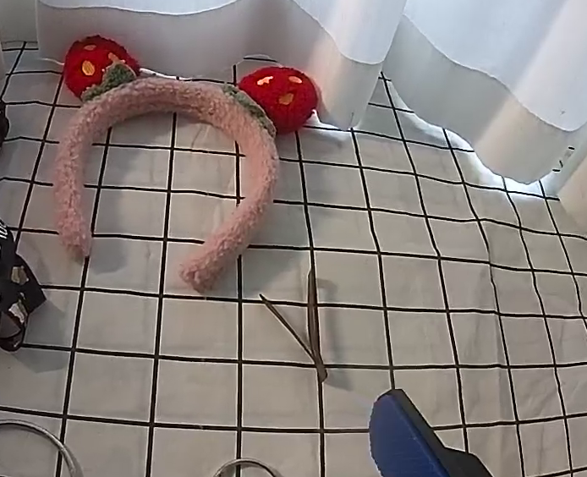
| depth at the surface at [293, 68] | 423 mm |
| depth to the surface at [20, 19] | 379 mm |
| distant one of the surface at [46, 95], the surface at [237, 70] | the surface at [237, 70] |
